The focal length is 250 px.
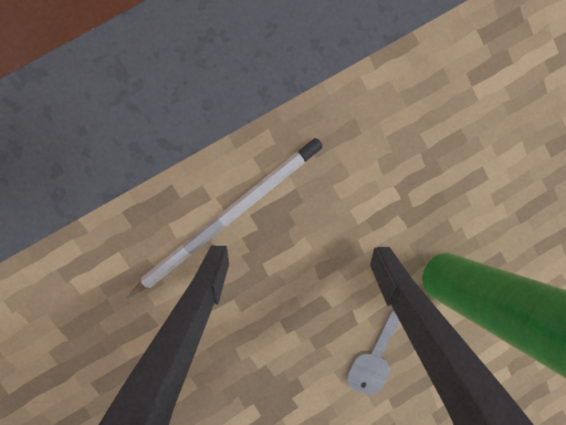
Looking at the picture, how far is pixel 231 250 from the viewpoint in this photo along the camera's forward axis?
0.148m

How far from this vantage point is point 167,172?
0.461ft

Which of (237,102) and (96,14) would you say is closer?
(237,102)

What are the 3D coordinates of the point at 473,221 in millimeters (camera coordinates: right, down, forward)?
(123, 6, 162)

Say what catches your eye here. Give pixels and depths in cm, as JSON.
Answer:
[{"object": "pencil", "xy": [228, 216], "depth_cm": 13.9}, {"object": "cylinder", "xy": [503, 306], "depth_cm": 10.8}, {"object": "key", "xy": [373, 361], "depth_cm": 15.9}]

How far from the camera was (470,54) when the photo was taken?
0.501 ft

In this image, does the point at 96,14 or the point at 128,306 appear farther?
the point at 96,14

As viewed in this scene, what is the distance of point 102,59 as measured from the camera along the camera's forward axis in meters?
0.133

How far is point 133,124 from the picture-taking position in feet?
0.450

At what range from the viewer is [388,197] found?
155mm

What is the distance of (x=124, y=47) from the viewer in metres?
0.133

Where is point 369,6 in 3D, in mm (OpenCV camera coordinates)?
(50, -119, 145)

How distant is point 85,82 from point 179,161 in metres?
0.062

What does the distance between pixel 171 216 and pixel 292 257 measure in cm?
7.4

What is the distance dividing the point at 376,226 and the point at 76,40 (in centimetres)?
19.4

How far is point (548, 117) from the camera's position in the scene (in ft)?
0.529

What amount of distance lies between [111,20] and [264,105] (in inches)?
3.55
